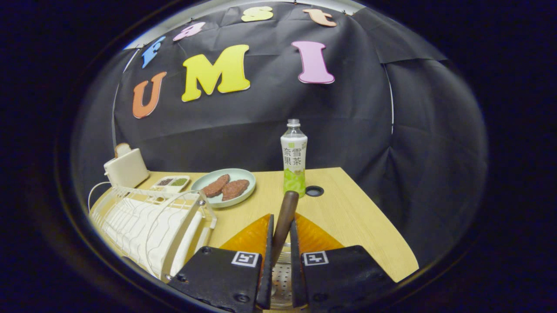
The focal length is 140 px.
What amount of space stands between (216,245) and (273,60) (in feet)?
2.350

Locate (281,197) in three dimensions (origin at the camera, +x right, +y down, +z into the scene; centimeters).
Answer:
(-0.2, 11.2, 35.5)

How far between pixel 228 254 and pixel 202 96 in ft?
2.128

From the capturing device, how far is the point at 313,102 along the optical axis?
51.6 cm

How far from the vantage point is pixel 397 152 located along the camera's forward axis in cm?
52.8

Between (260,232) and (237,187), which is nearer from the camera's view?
(260,232)

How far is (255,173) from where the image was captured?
0.497 metres

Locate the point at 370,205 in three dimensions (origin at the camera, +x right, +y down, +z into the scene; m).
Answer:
(0.216, 0.129, 0.277)

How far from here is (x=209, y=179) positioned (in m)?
0.431

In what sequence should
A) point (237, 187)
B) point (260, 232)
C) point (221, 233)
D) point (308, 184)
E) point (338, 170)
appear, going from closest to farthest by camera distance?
1. point (260, 232)
2. point (221, 233)
3. point (237, 187)
4. point (308, 184)
5. point (338, 170)

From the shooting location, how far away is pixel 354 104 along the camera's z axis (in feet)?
1.713

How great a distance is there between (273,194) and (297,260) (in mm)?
310

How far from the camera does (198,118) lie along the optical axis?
0.507 meters

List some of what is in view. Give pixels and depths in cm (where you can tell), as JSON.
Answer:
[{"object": "pale green plate", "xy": [205, 181], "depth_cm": 41.6}, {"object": "wooden table", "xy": [348, 213], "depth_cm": 27.0}, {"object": "spoon", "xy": [287, 207]}, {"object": "white toaster", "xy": [126, 167]}, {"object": "perforated metal basket", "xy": [281, 278]}, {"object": "white wire dish rack", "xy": [148, 221]}]

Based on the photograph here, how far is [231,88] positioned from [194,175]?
17.52 inches

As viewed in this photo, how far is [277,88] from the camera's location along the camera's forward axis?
1.604 ft

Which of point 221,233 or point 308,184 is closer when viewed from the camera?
point 221,233

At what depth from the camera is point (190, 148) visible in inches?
21.61
